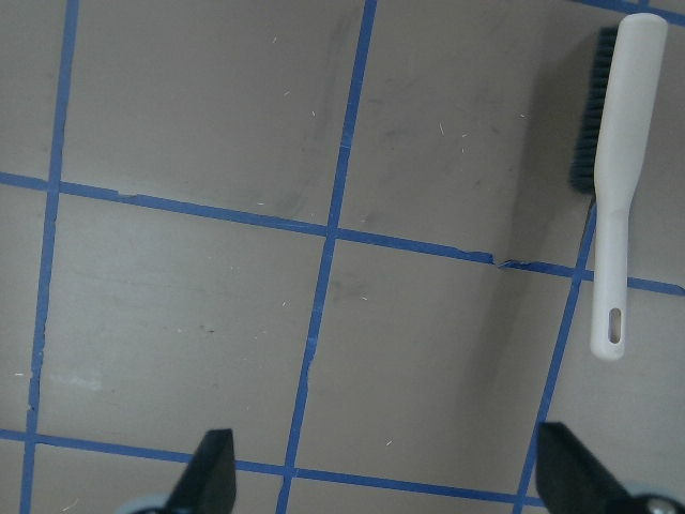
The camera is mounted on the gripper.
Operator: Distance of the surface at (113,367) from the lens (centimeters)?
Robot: 45.9 centimeters
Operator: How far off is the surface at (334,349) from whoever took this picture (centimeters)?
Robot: 46.9 centimeters
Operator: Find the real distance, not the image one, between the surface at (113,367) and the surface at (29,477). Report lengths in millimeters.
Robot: 141 millimeters
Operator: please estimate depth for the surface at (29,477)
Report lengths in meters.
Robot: 0.474 meters
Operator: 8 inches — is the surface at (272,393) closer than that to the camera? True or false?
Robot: False
